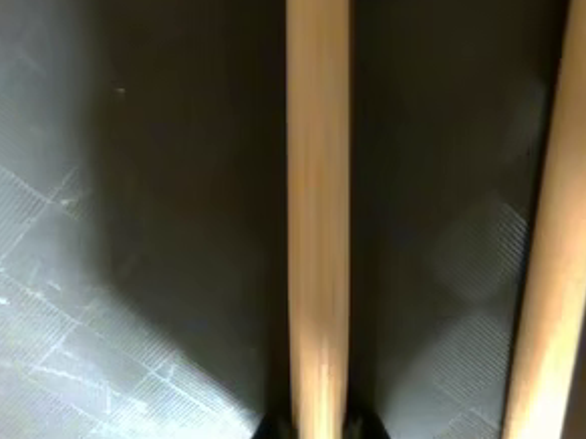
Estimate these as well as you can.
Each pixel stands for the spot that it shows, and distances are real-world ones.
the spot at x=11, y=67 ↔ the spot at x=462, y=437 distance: 7.9 cm
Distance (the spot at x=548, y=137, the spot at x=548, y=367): 3.1 cm
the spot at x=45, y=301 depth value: 8.6 cm
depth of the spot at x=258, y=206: 8.0 cm
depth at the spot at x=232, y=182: 7.9 cm
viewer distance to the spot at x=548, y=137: 7.6 cm
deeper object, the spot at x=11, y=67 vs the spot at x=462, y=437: The spot at x=462, y=437
